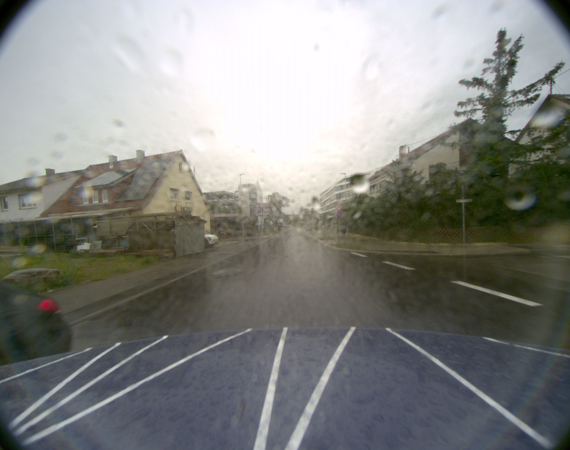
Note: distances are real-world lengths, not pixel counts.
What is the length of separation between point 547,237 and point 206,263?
675 inches

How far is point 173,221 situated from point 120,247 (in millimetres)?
3825

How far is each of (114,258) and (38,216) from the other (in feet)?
54.6

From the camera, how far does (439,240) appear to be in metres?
10.9

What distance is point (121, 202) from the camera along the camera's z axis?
16.7m

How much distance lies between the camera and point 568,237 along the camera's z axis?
9.91 m

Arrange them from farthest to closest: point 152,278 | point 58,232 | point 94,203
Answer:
point 94,203 → point 58,232 → point 152,278

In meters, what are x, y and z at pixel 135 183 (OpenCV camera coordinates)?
(-13.24, -3.87, 17.61)

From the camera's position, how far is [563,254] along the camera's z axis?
857 cm

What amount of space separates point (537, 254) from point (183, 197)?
23983 mm

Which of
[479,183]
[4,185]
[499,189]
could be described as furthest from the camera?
[4,185]

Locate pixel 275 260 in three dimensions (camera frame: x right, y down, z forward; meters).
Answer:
(-0.55, 1.68, 10.26)

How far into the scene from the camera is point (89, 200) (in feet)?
58.5

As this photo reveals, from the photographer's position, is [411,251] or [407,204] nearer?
[411,251]

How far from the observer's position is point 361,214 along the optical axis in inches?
657

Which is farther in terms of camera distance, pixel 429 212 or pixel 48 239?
pixel 48 239

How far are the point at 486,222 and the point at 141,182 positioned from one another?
2435 cm

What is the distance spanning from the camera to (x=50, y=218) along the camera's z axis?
15.9m

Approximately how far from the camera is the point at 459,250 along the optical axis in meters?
10.4

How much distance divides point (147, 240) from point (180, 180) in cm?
988

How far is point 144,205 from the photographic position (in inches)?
613

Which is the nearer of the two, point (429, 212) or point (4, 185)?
point (429, 212)

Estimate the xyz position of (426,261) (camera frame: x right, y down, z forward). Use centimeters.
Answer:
(790, 194, 1128)
